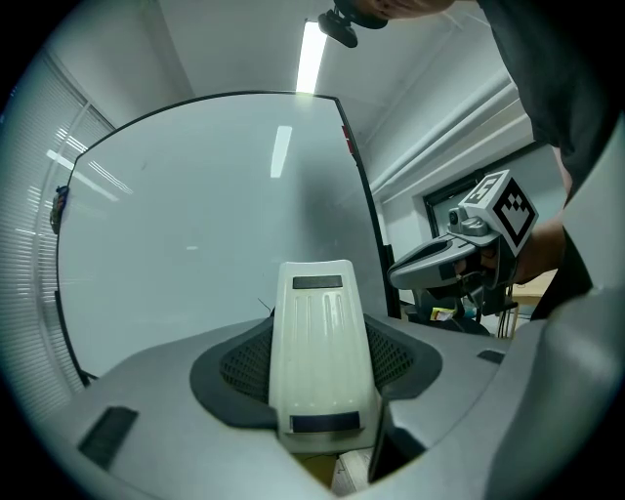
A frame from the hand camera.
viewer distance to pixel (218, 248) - 10.0 inches.
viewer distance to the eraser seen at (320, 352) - 2.7 inches.
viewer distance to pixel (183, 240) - 9.0 inches.
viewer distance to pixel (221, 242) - 10.1 inches.
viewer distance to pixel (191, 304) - 8.7 inches.
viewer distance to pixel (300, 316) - 3.2 inches.
